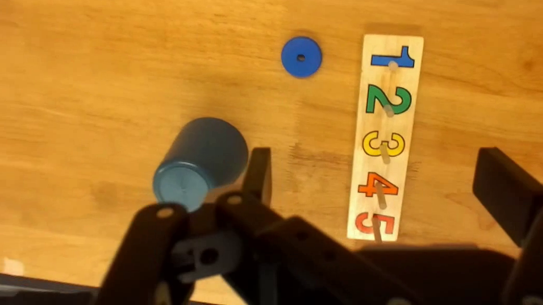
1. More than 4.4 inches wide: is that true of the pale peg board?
No
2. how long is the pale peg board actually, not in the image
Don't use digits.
Nine inches
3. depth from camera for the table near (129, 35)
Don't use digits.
Fifteen inches
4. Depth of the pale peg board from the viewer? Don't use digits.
Fifteen inches
